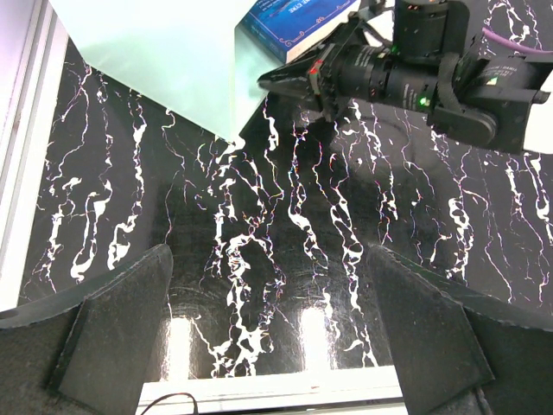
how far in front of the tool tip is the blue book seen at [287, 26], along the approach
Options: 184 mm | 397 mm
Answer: 397 mm
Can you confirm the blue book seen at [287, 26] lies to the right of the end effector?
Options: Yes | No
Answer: Yes
